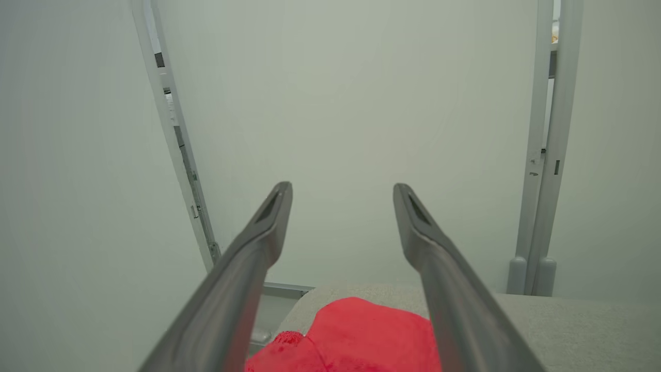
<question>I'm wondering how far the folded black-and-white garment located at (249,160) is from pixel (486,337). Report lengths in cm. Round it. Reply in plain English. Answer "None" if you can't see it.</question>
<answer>None</answer>
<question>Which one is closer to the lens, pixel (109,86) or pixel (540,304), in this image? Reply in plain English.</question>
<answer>The nearer one is pixel (540,304).</answer>
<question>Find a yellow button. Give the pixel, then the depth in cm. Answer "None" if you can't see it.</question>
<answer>None</answer>
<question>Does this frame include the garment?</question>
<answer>yes</answer>
